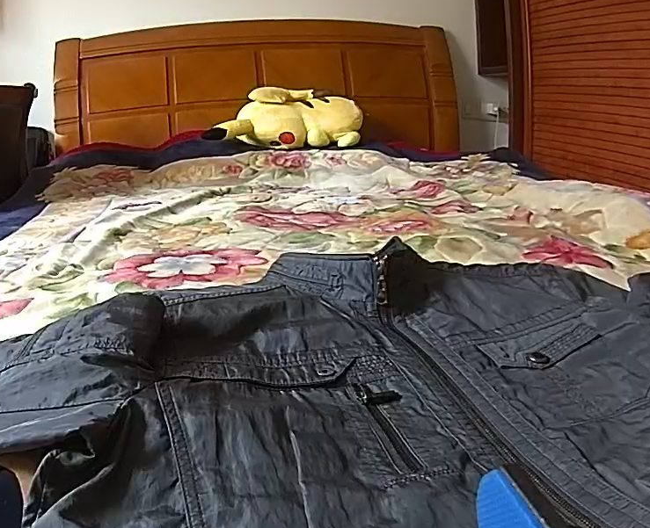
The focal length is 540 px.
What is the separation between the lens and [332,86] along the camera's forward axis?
6.134 feet

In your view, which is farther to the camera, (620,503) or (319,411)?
(319,411)

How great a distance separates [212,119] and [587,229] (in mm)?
1326

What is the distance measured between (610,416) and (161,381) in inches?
12.09

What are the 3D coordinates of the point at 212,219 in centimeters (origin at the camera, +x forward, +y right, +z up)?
(98.3, -20.5, 8.4)

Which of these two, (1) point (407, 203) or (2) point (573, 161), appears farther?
(2) point (573, 161)

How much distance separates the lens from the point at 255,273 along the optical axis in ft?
2.10

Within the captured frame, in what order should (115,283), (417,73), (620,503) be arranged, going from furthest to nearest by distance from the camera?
(417,73), (115,283), (620,503)

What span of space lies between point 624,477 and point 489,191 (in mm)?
1039

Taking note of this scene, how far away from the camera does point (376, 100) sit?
190.5 centimetres

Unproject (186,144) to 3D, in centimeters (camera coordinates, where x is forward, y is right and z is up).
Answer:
(158.4, -41.1, 36.8)

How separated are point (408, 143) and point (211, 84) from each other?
72.4 centimetres

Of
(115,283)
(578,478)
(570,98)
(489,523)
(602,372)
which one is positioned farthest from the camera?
(570,98)

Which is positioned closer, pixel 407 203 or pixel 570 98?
pixel 407 203

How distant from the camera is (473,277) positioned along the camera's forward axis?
1.817ft

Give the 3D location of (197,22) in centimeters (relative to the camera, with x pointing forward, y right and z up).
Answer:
(181.5, -43.5, 89.6)

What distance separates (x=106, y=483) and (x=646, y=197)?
38.00 inches

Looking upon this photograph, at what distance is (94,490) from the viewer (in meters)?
0.24

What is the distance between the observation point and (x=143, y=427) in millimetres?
287

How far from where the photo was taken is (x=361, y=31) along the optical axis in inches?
74.07

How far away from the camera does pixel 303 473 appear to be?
268 mm

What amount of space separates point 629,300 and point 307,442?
36.7cm

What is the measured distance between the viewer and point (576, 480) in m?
0.26
